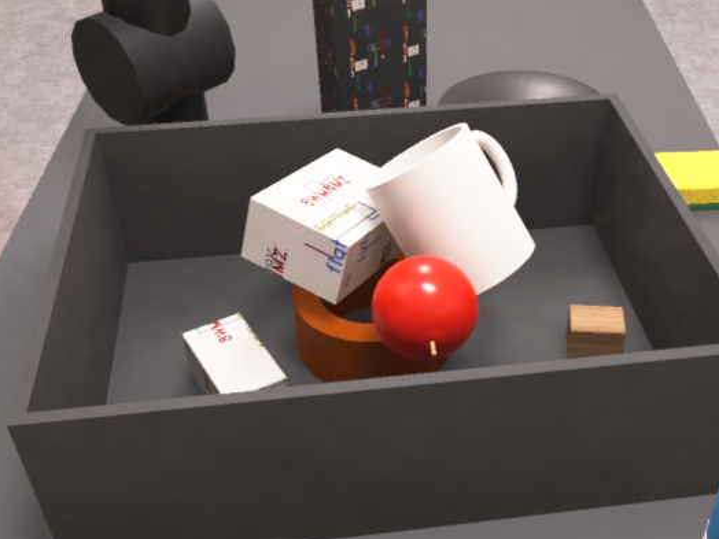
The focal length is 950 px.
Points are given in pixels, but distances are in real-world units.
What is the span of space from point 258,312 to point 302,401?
0.246m

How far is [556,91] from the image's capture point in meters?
0.973

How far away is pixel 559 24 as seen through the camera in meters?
1.137

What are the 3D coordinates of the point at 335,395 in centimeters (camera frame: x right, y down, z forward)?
(-1.2, 6.5, 48.7)

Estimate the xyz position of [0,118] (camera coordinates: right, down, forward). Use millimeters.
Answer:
(-943, -395, 2619)

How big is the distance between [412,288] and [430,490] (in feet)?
0.384

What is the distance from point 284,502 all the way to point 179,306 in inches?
9.66

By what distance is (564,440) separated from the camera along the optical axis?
1.720ft

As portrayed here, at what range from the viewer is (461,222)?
1.931 feet

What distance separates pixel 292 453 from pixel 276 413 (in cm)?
3.2

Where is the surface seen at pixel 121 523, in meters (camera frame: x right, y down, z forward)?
(-0.131, 0.140, 0.531)

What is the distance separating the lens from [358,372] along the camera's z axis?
0.638m

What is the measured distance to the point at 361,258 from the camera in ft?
2.055

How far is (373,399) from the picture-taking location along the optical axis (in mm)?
491

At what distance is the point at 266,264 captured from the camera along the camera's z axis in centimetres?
63.7

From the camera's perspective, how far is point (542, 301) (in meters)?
0.720
